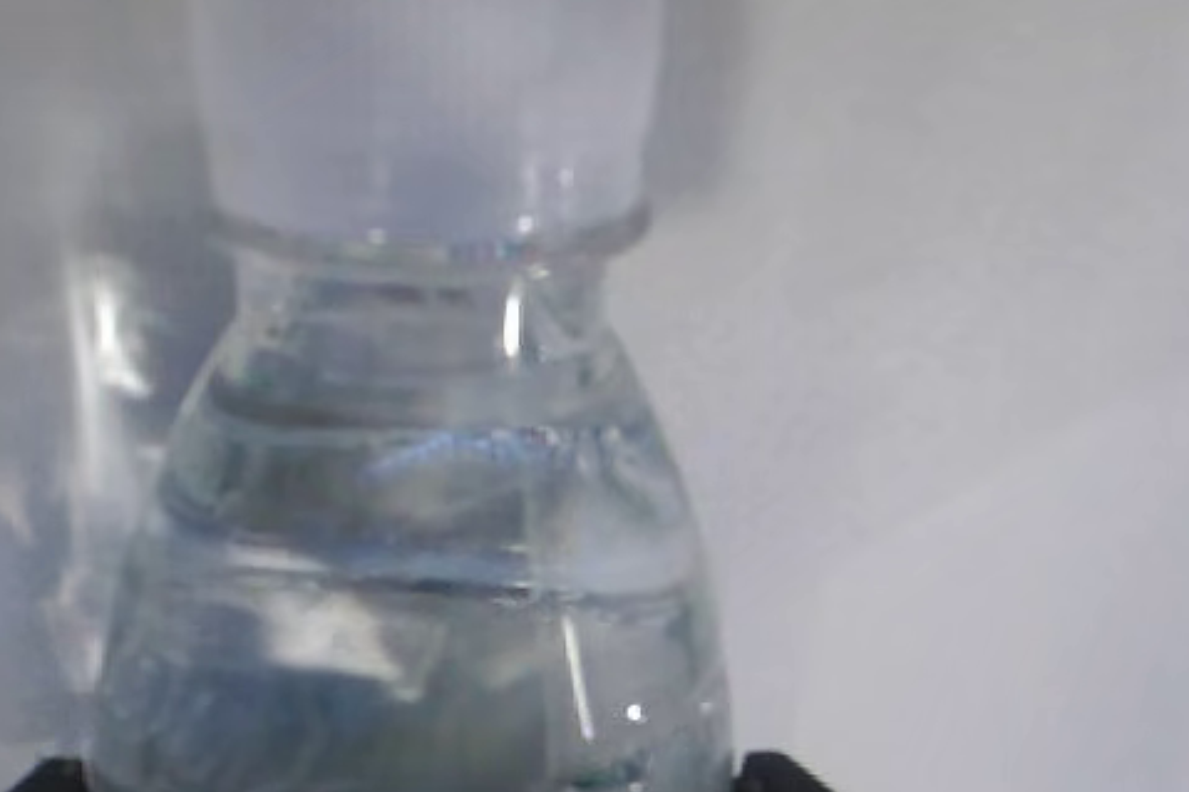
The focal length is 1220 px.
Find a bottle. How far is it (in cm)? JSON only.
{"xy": [393, 495], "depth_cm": 13.3}
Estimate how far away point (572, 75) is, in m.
0.119
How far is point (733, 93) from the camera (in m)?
0.124
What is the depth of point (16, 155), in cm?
10.9
